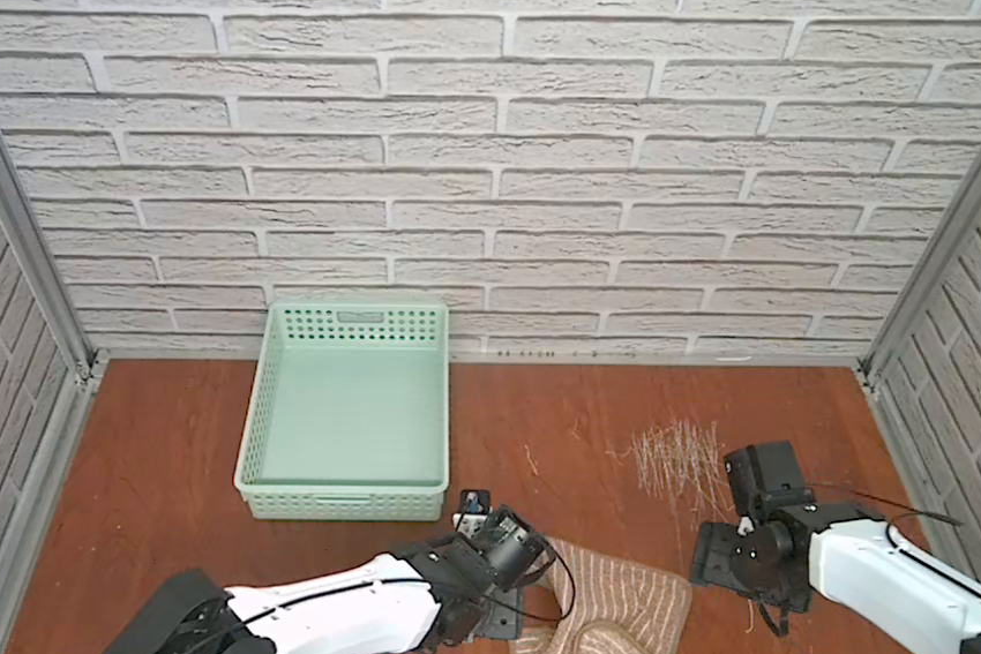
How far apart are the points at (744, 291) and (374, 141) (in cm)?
56.3
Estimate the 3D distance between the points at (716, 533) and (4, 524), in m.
0.871
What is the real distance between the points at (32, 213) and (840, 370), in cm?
114.7
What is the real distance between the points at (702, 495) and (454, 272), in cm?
44.8
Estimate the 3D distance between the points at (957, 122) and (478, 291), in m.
0.610
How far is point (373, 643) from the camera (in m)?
0.605
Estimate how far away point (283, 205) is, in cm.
107.2
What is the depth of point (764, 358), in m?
1.261
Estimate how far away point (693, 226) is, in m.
1.096
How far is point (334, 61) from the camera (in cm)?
92.5
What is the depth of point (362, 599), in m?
0.591
